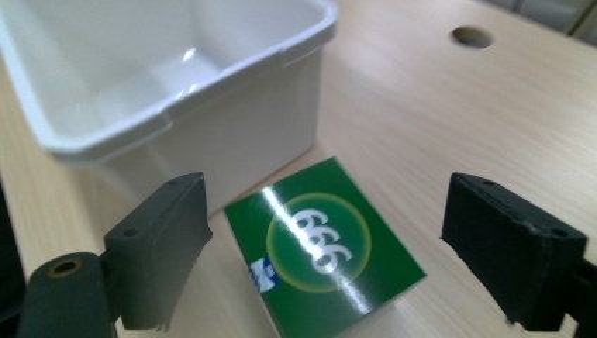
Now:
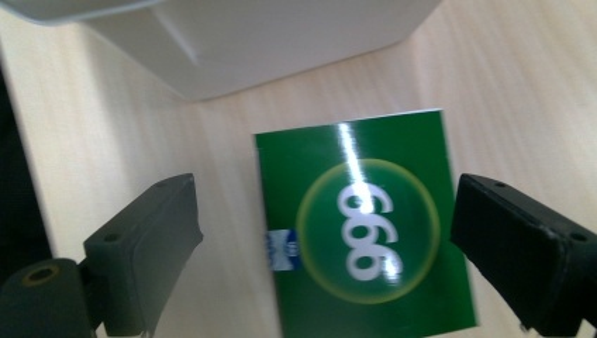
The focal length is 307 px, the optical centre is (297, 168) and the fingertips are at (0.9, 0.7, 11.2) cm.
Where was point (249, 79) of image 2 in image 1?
[215, 199]
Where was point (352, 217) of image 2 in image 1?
[304, 233]
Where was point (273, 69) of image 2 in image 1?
[231, 186]
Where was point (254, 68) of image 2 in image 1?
[216, 186]
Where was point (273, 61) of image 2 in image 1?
[228, 177]
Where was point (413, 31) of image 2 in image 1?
[315, 133]
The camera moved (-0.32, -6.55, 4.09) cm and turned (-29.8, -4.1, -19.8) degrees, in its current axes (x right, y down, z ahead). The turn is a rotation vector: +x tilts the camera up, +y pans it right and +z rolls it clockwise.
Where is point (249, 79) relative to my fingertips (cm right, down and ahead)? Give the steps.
Match in image 1: (215, 199)
Lens distortion: small
With the camera's turn undone = (215, 199) rotated by (29.8, 4.1, 19.8) degrees = (254, 5)
Parallax in y = 5 - 79 = -74 px
Pixels from centre = 5 - 168 = -163 px
Depth = (focal length × move down - pixels from centre × move ahead) / parallax = (307 × (-6.55) - (-163) × 4.09) / (-74) = (-2010.85 - (-666.67)) / (-74) = -1344.18 / (-74) = 18.2 cm
Right of the camera = (x - centre x) × depth / focal length = (249 - 297) × 18.2 / 307 = -2.8 cm
Down from the camera = (y - centre y) × depth / focal length = (79 - 168) × 18.2 / 307 = -5.3 cm
Offset = (right, down, depth) - fingertips = (-2.8, -5.3, 18.2) - (0.9, 0.7, 11.2) = (-3.7, -6.0, 7.0) cm
Between the fingers? no
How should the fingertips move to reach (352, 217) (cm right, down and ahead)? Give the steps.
Match in image 1: (304, 233)
Lens distortion: small
With the camera's turn undone = (304, 233) rotated by (29.8, 4.1, 19.8) degrees = (332, 75)
Parallax in y = 75 - 217 = -142 px
Pixels from centre = 75 - 168 = -93 px
Depth = (focal length × move down - pixels from centre × move ahead) / parallax = (307 × (-6.55) - (-93) × 4.09) / (-142) = (-2010.85 - (-380.37)) / (-142) = -1630.48 / (-142) = 11.5 cm
Right of the camera = (x - centre x) × depth / focal length = (352 - 297) × 11.5 / 307 = 2.1 cm
Down from the camera = (y - centre y) × depth / focal length = (217 - 168) × 11.5 / 307 = 1.8 cm
Offset = (right, down, depth) - fingertips = (2.1, 1.8, 11.5) - (0.9, 0.7, 11.2) = (1.2, 1.1, 0.3) cm
Between the fingers? maybe
